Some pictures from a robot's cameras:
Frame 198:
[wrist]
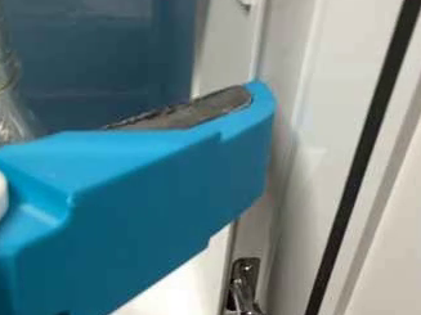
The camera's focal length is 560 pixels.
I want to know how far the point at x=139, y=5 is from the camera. 373 mm.
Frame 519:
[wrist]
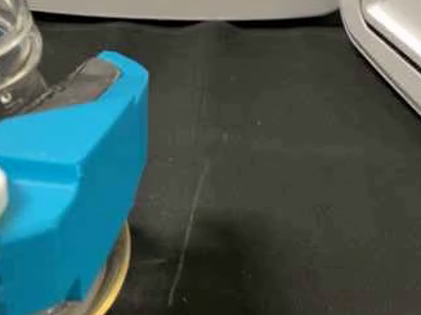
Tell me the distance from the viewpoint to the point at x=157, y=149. 293 mm.
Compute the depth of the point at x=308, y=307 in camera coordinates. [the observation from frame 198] 201 mm.
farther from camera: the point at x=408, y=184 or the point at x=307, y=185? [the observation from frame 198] The point at x=307, y=185.
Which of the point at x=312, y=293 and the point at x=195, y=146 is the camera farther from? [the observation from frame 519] The point at x=195, y=146.
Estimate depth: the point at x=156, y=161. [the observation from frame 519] 287 mm.
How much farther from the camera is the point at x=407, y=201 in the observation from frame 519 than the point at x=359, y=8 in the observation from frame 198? 115 mm.
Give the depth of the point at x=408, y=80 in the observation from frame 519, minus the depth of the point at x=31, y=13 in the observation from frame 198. -69 mm.
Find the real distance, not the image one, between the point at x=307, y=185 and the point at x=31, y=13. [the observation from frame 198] 254 mm.
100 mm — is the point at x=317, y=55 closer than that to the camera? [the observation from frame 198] Nope.
